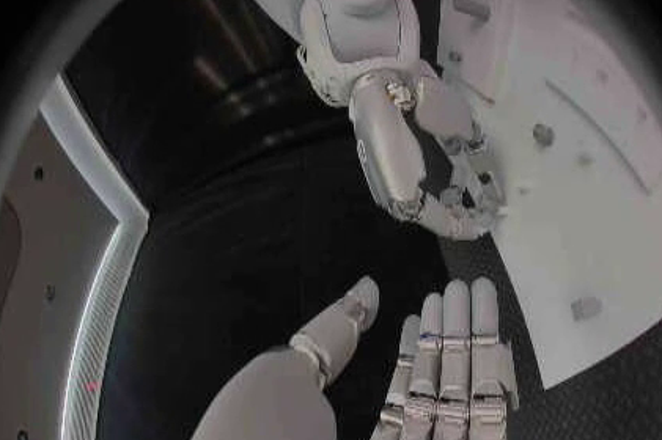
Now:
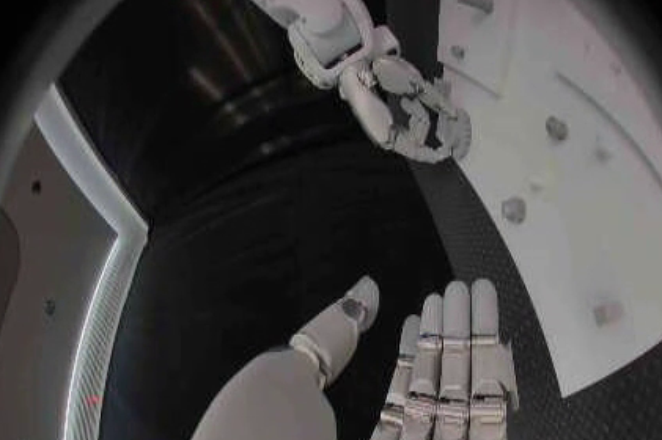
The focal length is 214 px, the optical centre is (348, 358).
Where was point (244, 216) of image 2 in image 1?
[246, 207]
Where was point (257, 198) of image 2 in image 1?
[259, 190]
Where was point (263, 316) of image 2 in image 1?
[262, 306]
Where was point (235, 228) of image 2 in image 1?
[236, 219]
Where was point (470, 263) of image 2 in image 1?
[467, 262]
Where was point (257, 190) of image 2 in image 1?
[259, 182]
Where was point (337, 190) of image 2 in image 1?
[338, 186]
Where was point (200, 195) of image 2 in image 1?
[202, 185]
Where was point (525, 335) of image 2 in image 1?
[512, 330]
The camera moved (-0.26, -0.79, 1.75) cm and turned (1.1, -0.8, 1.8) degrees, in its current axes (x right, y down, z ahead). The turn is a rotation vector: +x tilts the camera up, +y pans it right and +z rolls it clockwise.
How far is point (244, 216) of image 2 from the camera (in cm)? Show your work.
Same point in image 1: (246, 207)
Lens distortion: too large to triangulate
Estimated depth ≈ 93.8 cm
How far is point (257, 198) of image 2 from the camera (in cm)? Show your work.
Same point in image 1: (259, 190)
Lens distortion: too large to triangulate
Estimated depth ≈ 96.8 cm
